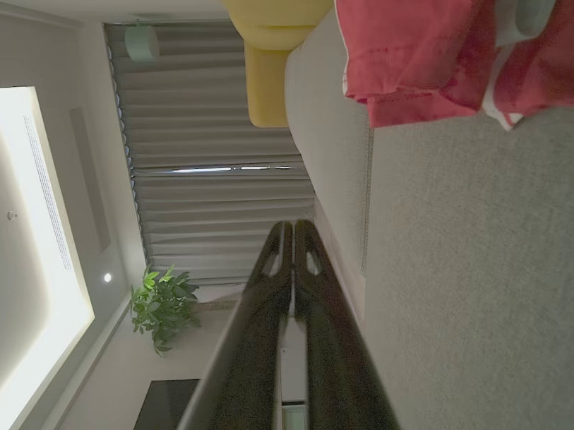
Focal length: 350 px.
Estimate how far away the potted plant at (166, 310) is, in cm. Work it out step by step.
Physical span: about 57.7 cm
Edges: (131, 313), (193, 308)
Apparent span = sqrt((193 - 131)^2 + (313 - 308)^2) = 62 px
Depth = focal length * physical span / apparent span = 350 * 57.7 / 62 = 325.7 cm
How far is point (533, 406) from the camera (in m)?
0.15
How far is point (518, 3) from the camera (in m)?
0.12
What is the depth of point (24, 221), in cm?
249.2
